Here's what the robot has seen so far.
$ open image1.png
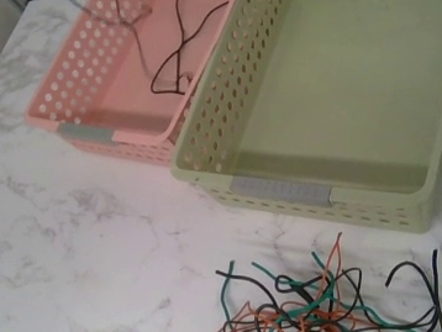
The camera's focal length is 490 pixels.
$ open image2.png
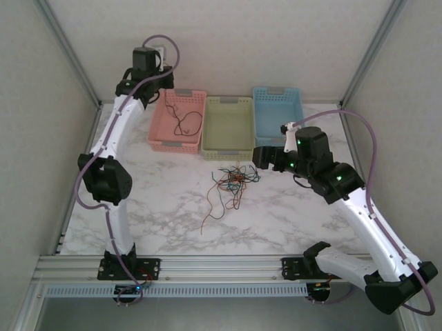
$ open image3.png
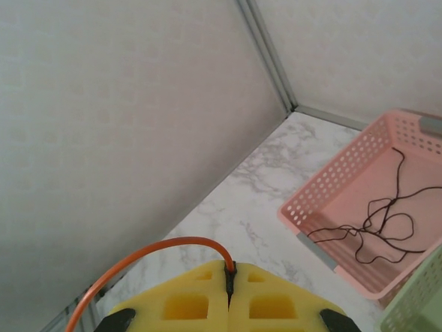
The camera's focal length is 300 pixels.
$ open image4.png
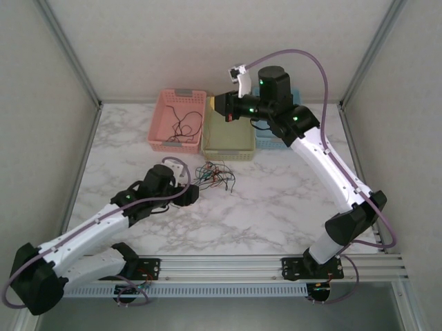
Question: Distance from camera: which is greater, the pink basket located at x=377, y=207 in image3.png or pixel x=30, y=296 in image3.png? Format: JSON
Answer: {"result": "pixel x=30, y=296 in image3.png"}

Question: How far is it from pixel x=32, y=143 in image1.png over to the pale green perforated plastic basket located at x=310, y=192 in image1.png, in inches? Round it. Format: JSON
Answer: {"result_in": 17}

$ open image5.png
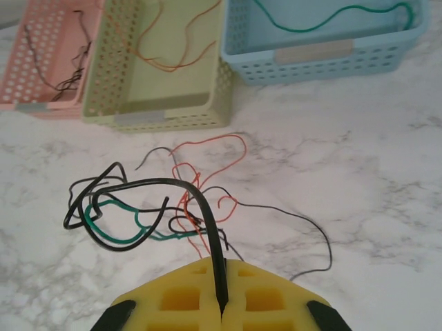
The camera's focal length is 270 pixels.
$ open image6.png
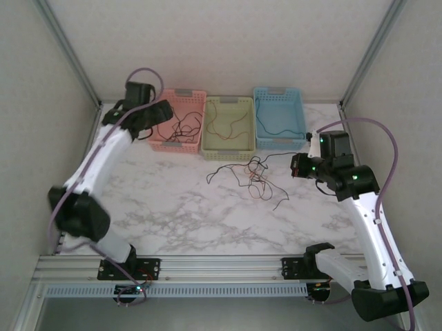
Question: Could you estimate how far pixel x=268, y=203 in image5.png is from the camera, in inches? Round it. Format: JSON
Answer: {"result_in": 14}

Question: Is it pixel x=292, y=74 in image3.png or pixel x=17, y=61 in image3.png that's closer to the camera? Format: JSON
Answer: {"result": "pixel x=17, y=61 in image3.png"}

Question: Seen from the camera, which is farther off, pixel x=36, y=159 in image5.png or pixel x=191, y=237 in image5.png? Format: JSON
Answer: {"result": "pixel x=36, y=159 in image5.png"}

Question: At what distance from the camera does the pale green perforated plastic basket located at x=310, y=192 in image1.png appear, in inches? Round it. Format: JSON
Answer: {"result_in": 13}

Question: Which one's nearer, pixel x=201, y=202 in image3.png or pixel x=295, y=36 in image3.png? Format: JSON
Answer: {"result": "pixel x=295, y=36 in image3.png"}

